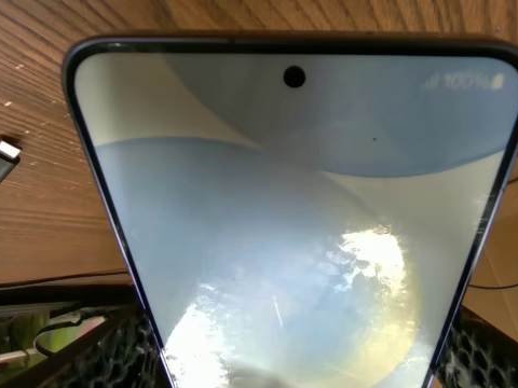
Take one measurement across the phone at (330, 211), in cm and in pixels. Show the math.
Actual size ≈ 7.6 cm
Opposite edges: (108, 211), (494, 211)
Size in pixels = 494 - 108 = 386 px
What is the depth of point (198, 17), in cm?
11.7
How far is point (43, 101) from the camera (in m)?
0.14
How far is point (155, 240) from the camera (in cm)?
7.3
